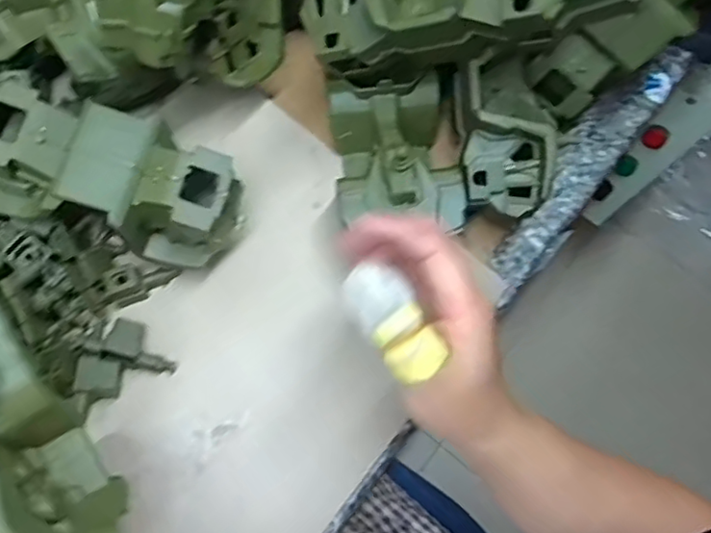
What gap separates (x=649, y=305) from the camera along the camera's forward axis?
134.9 cm

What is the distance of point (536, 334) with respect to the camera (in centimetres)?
133.3

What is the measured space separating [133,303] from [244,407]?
0.102 meters

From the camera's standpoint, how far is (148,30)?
1.070ft

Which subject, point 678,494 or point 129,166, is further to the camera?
point 678,494

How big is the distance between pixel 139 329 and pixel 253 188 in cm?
12.8

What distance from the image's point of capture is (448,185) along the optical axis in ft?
1.292

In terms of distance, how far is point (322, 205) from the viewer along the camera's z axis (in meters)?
0.436

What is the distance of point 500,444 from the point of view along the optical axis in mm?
336

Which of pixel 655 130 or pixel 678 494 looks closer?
pixel 678 494

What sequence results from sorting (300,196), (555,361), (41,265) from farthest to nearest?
(555,361)
(300,196)
(41,265)

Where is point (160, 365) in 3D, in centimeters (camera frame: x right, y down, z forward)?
(-12.4, 6.2, 37.9)

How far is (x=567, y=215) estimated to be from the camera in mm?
472

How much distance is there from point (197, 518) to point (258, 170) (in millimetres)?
235

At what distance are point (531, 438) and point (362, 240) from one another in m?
0.146

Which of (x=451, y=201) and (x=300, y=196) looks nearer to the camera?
(x=451, y=201)

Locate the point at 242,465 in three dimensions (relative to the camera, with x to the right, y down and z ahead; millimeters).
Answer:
(-70, 122, 376)

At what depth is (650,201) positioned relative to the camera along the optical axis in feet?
4.517

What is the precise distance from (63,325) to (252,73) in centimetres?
21.2

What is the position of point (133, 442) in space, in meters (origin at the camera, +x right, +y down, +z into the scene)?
(-0.137, 0.108, 0.370)

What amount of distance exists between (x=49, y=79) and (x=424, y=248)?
326 millimetres

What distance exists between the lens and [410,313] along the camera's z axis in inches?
11.58

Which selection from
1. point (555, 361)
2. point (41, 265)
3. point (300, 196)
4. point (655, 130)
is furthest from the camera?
point (555, 361)
